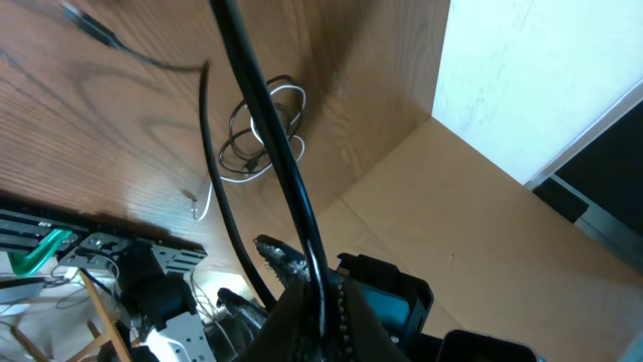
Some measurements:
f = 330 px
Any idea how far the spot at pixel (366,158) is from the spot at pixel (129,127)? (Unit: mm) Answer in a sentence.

The distance separating the spot at pixel (366,158) and the spot at pixel (129,127) is roughly 695 mm.

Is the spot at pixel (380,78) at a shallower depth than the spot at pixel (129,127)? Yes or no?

No.

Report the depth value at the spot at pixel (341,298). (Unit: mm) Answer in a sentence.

The estimated depth of the spot at pixel (341,298) from the camera is 85 mm.

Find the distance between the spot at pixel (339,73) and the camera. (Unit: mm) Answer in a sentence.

Measured from the camera, the spot at pixel (339,73) is 597 mm away.

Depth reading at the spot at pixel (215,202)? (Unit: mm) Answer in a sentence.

Relative to the camera, the spot at pixel (215,202) sits at a depth of 634 mm.

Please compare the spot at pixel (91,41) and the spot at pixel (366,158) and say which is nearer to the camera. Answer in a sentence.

Comparing how far the spot at pixel (91,41) and the spot at pixel (366,158) are from the camera, the nearer is the spot at pixel (91,41).

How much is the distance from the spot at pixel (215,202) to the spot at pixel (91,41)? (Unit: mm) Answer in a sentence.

As the crow flies, the spot at pixel (215,202) to the spot at pixel (91,41) is 371 mm.

